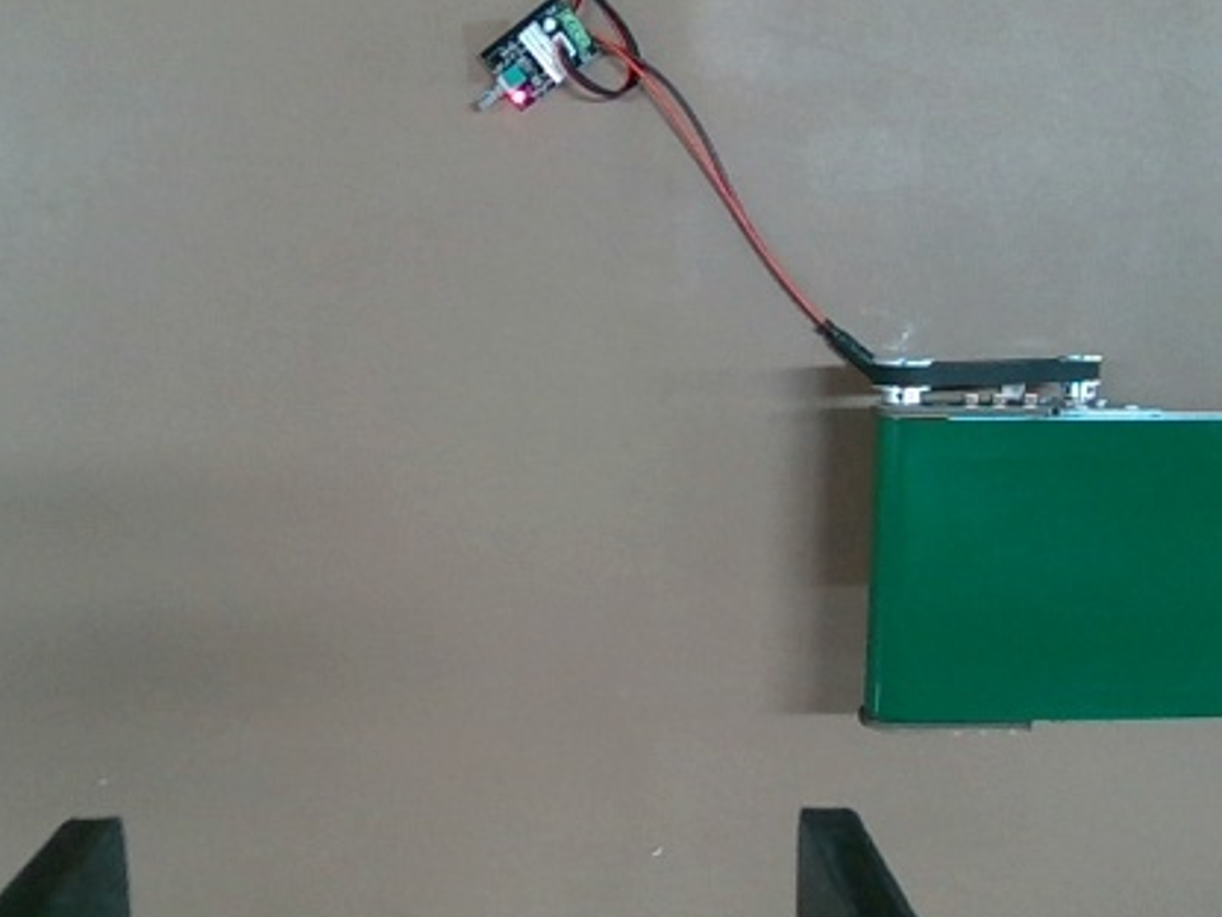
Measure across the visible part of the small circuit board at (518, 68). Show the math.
Physical size: about 6.4 cm
Endpoints: (476, 101), (580, 23)
Size in the image = sqrt((580 - 476)^2 + (101 - 23)^2) = 130 px
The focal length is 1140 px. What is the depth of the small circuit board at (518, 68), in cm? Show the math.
Depth = focal length * physical size / size in the image = 1140 * 6.4 / 130 = 56.1 cm
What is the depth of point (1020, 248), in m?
0.594
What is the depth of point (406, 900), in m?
0.628
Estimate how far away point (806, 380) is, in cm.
59.9
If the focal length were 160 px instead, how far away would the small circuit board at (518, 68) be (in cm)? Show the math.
Depth = focal length * physical size / size in the image = 160 * 6.4 / 130 = 7.9 cm
